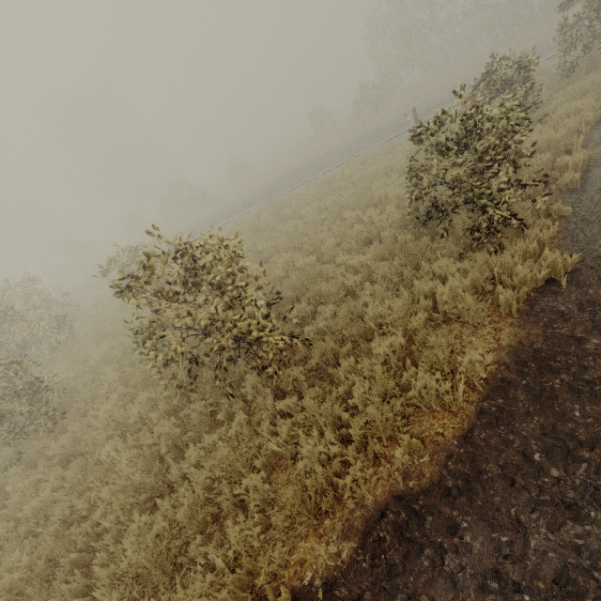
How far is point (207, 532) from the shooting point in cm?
380

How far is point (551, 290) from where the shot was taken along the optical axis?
14.5 feet

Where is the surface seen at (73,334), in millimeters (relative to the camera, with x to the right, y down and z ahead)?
(-9740, 1472, 12906)

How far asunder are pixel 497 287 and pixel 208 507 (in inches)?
202

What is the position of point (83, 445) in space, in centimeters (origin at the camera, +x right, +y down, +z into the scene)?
(-419, 279, 579)

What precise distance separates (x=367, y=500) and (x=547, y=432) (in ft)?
6.58

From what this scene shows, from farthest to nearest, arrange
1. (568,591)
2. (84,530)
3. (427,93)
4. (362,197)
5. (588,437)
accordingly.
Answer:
1. (427,93)
2. (362,197)
3. (84,530)
4. (588,437)
5. (568,591)

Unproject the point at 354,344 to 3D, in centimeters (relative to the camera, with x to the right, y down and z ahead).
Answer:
(94, 76, 522)

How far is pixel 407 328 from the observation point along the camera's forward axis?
190 inches

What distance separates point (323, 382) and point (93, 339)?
33.6ft

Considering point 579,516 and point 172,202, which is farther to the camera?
point 172,202

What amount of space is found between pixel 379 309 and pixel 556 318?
2.36 m

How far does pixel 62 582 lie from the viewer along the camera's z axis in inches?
149

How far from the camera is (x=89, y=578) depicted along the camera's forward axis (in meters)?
4.01

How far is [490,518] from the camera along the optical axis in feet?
9.07

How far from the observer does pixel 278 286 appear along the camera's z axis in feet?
24.9

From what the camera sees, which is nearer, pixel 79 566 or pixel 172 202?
pixel 79 566

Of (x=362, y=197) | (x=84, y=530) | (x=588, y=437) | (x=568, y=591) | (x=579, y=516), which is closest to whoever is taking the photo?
(x=568, y=591)

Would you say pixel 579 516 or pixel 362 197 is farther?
pixel 362 197

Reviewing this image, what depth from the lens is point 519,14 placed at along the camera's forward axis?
25531mm

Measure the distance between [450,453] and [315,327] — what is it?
10.1 feet

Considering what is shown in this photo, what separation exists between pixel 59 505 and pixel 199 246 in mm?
4794

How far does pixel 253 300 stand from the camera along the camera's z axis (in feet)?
14.7
